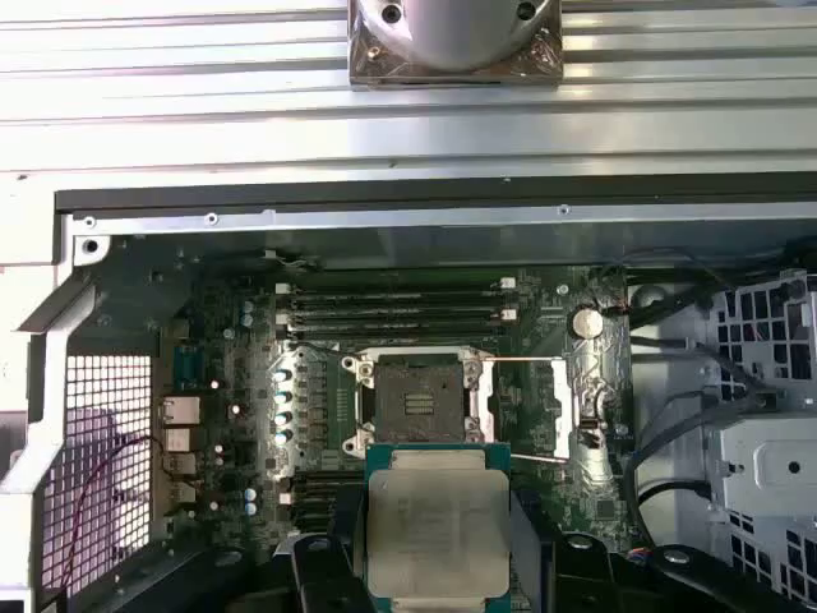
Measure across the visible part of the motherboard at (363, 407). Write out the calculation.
Physical span ≈ 30.1 cm
Opposite edges: (163, 412), (630, 401)
Span in pixels = √((630 − 163)² + (412 − 401)²) = 467 px
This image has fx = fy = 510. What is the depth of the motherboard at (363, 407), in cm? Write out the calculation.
Depth = focal length × physical span / span in pixels = 510 × 30.1 / 467 = 32.9 cm
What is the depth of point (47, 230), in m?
0.200
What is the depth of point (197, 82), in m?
0.382
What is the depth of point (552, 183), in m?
0.197
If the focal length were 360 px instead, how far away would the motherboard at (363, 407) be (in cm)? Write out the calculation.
Depth = focal length × physical span / span in pixels = 360 × 30.1 / 467 = 23.2 cm
